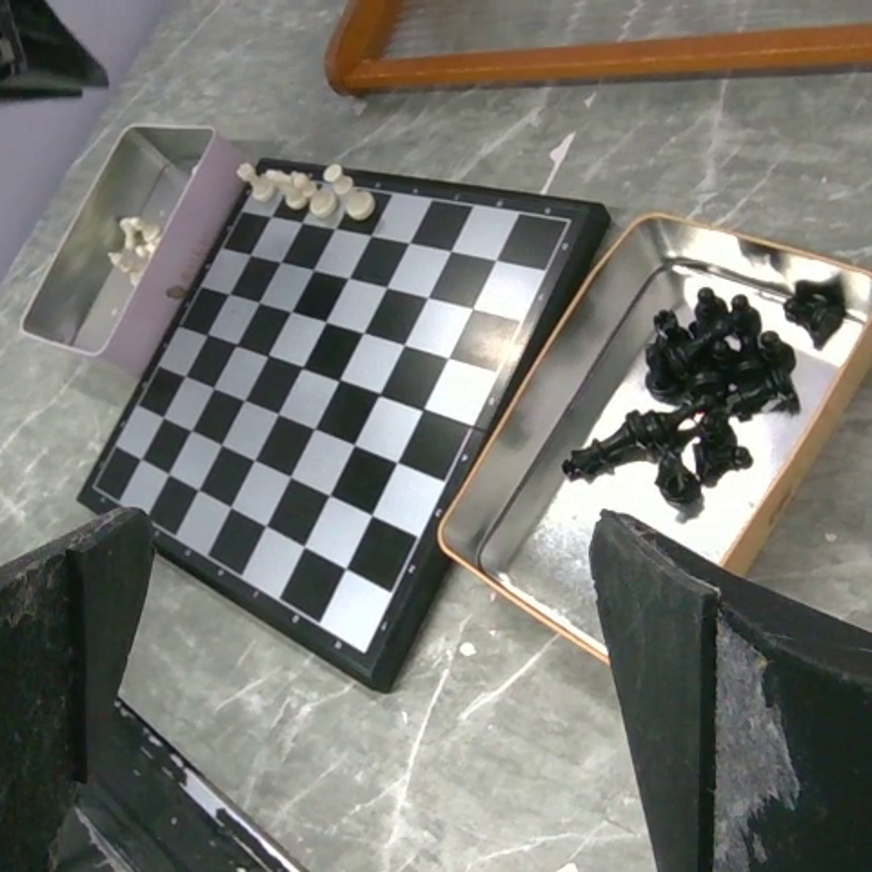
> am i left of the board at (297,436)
No.
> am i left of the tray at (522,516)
Yes.
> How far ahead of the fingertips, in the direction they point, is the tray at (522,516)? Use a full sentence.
For the fingertips to be even with the tray at (522,516), the arm must advance 14.4 centimetres.
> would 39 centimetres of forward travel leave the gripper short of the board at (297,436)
No.
